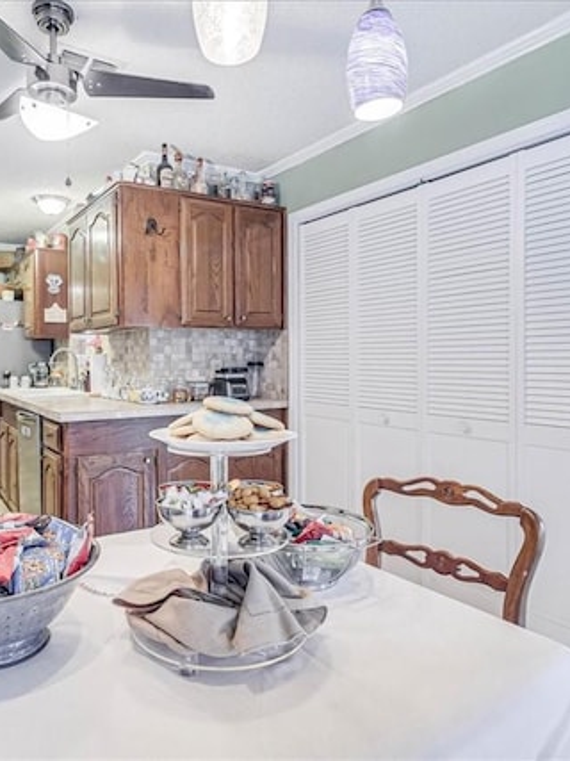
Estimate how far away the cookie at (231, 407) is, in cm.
101.9
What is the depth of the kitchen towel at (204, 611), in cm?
82.0
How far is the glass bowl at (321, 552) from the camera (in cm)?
107.2
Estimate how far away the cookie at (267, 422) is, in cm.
104.2
